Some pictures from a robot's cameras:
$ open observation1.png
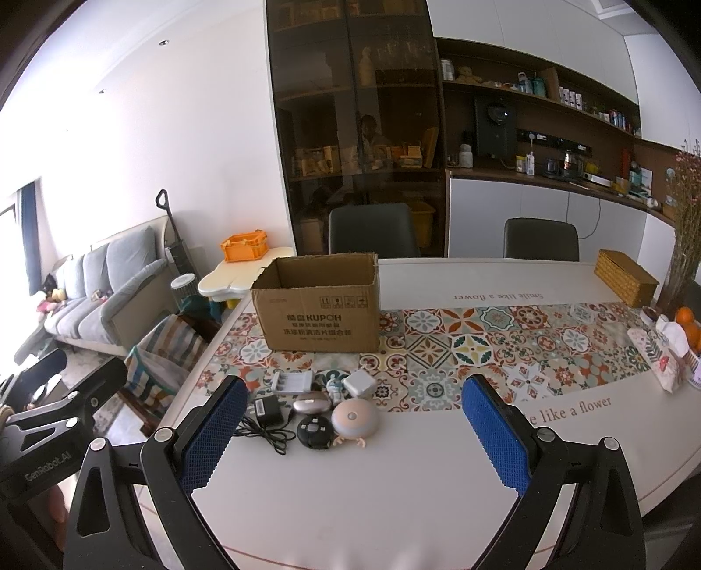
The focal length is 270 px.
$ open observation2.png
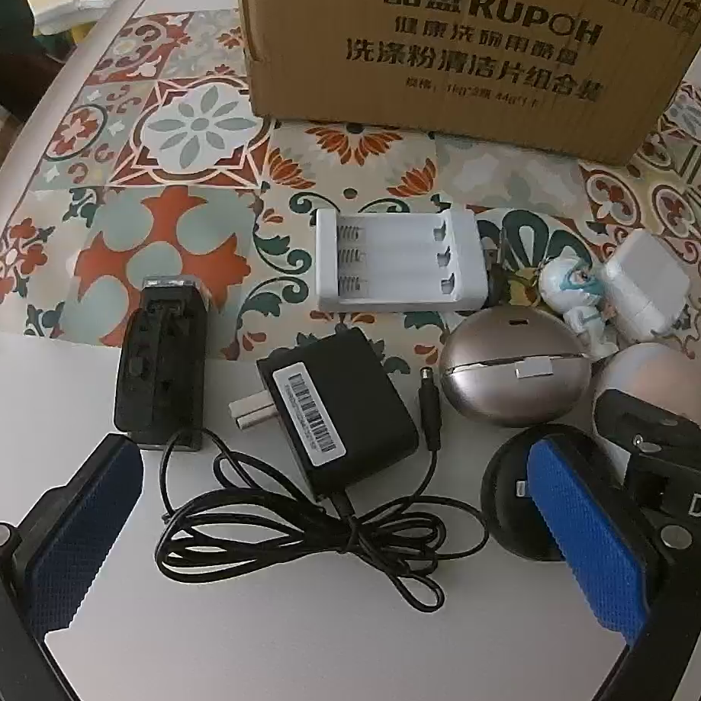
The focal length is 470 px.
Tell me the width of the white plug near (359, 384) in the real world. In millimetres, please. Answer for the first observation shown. 53 mm
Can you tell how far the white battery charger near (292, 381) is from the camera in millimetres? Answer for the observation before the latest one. 475 mm
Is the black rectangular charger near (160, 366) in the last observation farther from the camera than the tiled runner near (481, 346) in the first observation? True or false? false
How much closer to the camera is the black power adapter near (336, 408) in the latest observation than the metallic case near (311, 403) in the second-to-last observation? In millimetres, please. 243 mm
